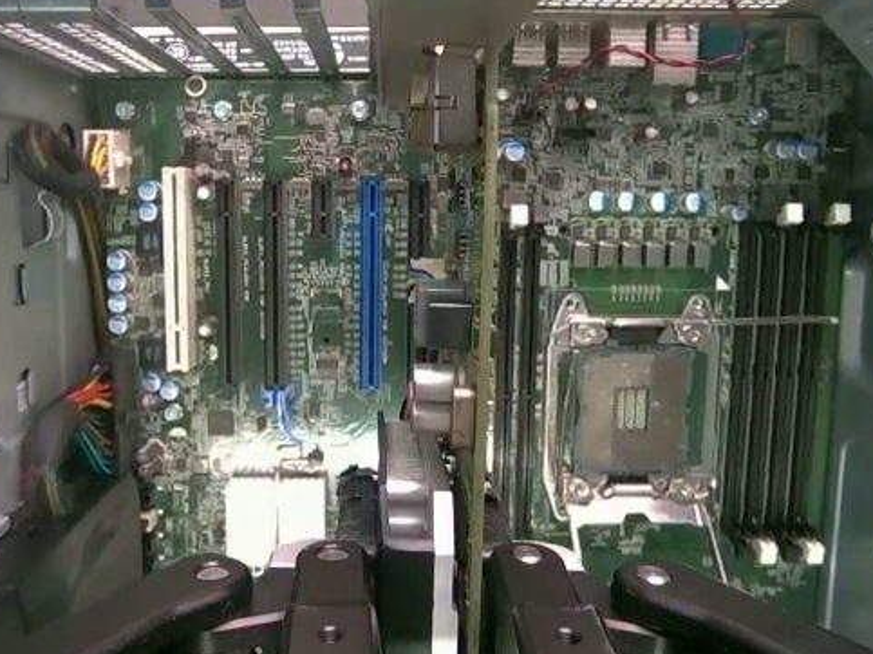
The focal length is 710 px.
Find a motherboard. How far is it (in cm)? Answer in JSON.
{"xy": [279, 214], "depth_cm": 30.2}
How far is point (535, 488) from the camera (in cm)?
31.8
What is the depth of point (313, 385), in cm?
31.3
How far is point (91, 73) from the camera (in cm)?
28.4
